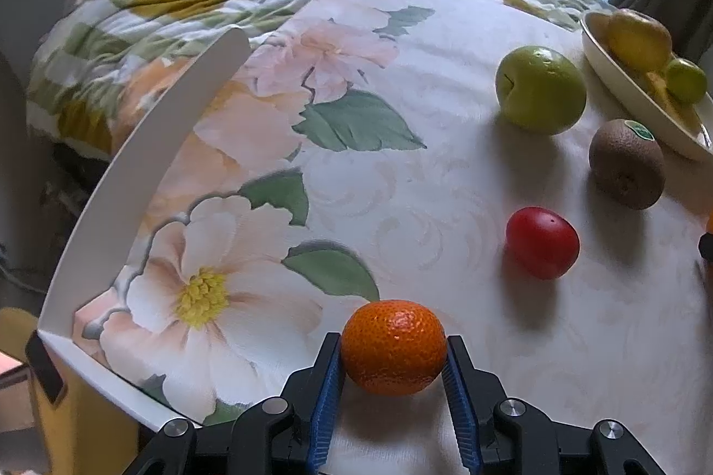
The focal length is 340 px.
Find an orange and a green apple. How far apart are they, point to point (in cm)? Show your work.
Orange: at (392, 341), depth ~ 9.8 cm
Green apple: at (541, 89), depth ~ 14.6 cm
Gap across the image ~ 13.4 cm
Depth gap = 14.6 - 9.8 = 4.8 cm
Total distance = sqrt(gap across the image**2 + depth gap**2) = sqrt(13.4**2 + 4.8**2) = 14.2 cm
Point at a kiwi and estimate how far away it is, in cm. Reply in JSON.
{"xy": [626, 159], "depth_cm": 14.3}
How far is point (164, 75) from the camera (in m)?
0.43
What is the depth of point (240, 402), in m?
0.10
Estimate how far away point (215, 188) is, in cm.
14.8
